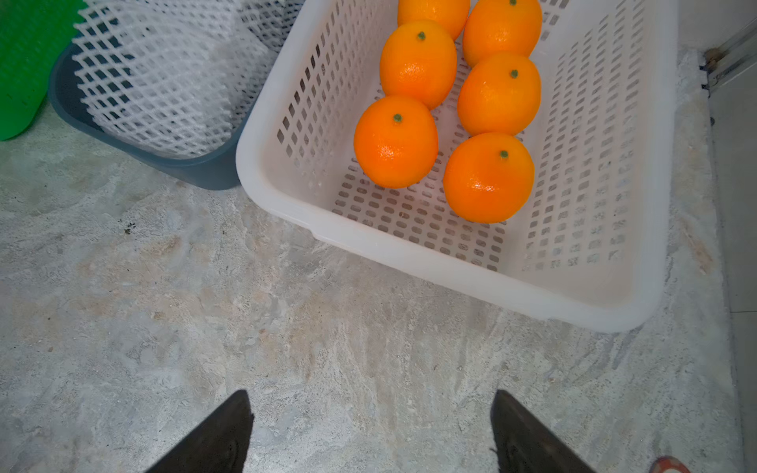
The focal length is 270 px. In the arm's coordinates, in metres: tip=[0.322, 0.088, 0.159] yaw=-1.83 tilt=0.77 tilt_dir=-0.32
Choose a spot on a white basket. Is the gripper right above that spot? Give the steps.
White basket: pixel (571, 263)
Spot straight below the gripper: (358, 366)
Offset right in the picture ~ 0.163 m
Offset up in the picture ~ 0.074 m
Picture right, in the arm's axes = (cos(yaw), sin(yaw)) = (cos(-1.83), sin(-1.83)) = (-0.256, -0.967)
Picture up, in the arm's axes = (-sin(yaw), cos(yaw)) = (0.967, -0.256)
Move = offset right * picture right + offset up * picture up = 0.163 * (-0.256, -0.967) + 0.074 * (0.967, -0.256) = (0.030, -0.177) m
Goal = tip + move = (0.322, 0.088) + (0.030, -0.177) = (0.352, -0.089) m
Distance to move = sqrt(0.030**2 + (-0.177)**2) = 0.180 m
Lined up (within 0.02 m)? 0.180 >= 0.02, so no
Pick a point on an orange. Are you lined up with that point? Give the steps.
Orange: pixel (490, 166)
Spot straight below the gripper: (358, 366)
Offset right in the picture ~ 0.105 m
Offset up in the picture ~ 0.148 m
Picture right, in the arm's axes = (cos(yaw), sin(yaw)) = (cos(-1.83), sin(-1.83)) = (-0.256, -0.967)
Picture up, in the arm's axes = (-sin(yaw), cos(yaw)) = (0.967, -0.256)
Move = offset right * picture right + offset up * picture up = 0.105 * (-0.256, -0.967) + 0.148 * (0.967, -0.256) = (0.116, -0.139) m
Goal = tip + move = (0.322, 0.088) + (0.116, -0.139) = (0.438, -0.051) m
Distance to move = sqrt(0.116**2 + (-0.139)**2) = 0.181 m
Lined up (within 0.02 m)? 0.181 >= 0.02, so no
